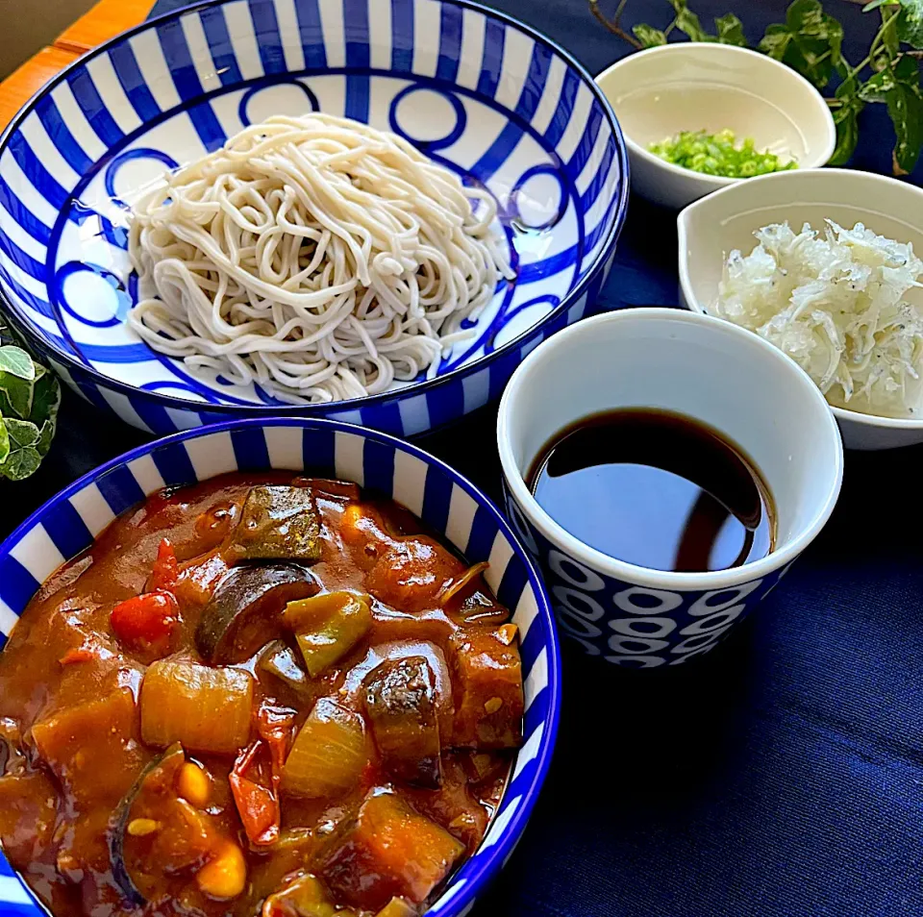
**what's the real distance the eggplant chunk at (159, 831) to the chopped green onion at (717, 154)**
Best guess: 0.315 meters.

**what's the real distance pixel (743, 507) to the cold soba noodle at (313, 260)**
Best guess: 0.169 meters.

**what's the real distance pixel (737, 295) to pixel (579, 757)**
Best guess: 0.161 meters.

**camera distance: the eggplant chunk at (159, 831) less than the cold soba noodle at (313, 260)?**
yes

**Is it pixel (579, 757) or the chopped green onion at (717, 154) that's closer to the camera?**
Pretty sure it's pixel (579, 757).

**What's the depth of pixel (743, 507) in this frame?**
Looks like 0.398 meters.

